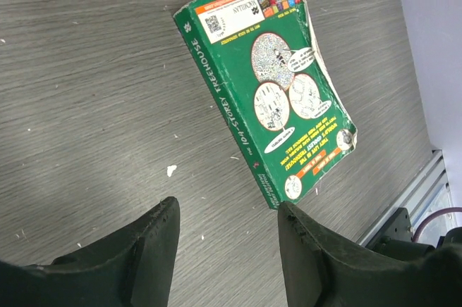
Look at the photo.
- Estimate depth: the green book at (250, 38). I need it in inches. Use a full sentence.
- The image puts the green book at a depth of 10.3 inches.
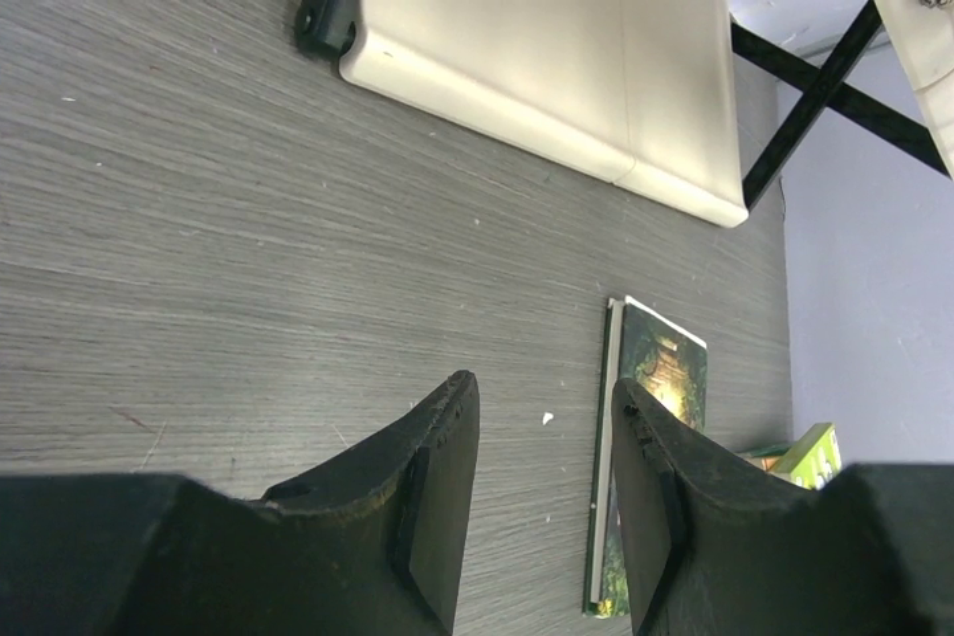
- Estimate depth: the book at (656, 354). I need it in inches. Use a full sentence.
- The image puts the book at (656, 354) at a depth of 17.9 inches.
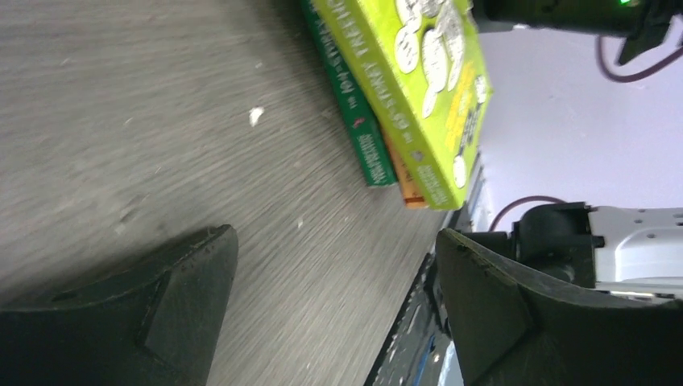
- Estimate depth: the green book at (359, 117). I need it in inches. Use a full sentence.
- The image puts the green book at (359, 117) at a depth of 9.1 inches.
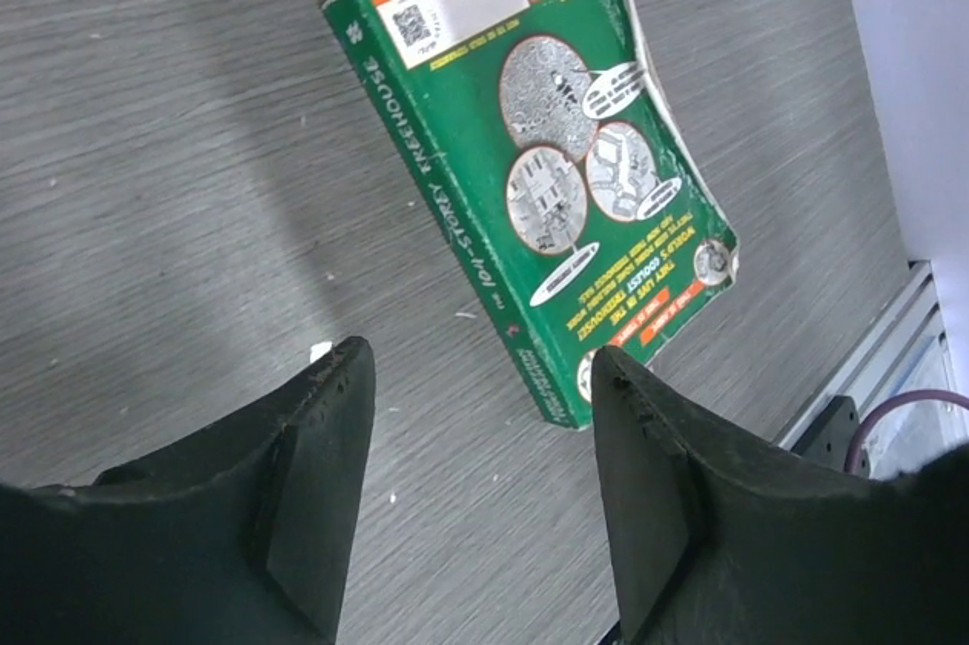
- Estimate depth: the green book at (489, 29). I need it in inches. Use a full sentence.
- The image puts the green book at a depth of 10.0 inches.
